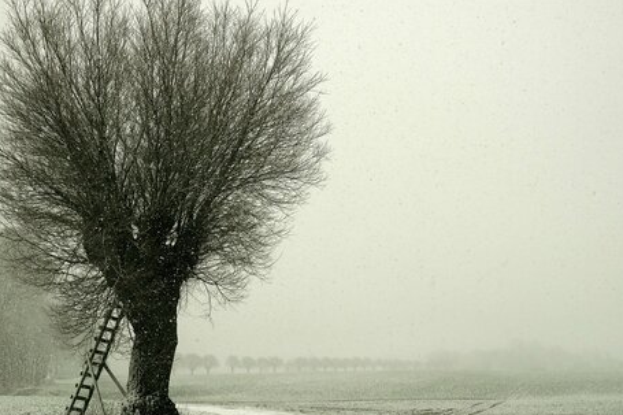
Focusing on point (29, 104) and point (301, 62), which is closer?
point (29, 104)

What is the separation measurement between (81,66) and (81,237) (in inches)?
165

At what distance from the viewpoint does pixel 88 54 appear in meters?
13.1

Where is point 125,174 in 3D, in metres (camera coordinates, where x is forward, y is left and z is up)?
(13.66, 4.60, 0.82)

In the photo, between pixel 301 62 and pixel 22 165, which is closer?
pixel 22 165

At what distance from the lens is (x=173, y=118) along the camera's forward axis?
13399 mm

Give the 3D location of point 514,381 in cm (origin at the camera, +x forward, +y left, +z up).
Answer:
(6550, -2332, -2002)

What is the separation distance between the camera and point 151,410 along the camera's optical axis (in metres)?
13.8

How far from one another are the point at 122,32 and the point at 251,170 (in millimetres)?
4796

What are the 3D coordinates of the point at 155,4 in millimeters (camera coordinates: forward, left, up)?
(14242, 4022, 5220)

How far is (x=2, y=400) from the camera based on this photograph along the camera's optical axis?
90.7 ft

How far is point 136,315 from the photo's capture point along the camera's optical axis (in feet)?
45.5

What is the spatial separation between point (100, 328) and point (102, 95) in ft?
20.1

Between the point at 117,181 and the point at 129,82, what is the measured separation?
2471 mm

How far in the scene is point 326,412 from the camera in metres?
28.2

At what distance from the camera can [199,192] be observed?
1408 centimetres

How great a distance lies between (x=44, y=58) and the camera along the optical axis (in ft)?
42.8

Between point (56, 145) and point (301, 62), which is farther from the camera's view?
point (301, 62)

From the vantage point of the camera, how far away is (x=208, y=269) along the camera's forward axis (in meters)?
15.6

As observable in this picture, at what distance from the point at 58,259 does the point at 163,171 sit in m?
3.42

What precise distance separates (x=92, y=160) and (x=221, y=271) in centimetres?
476
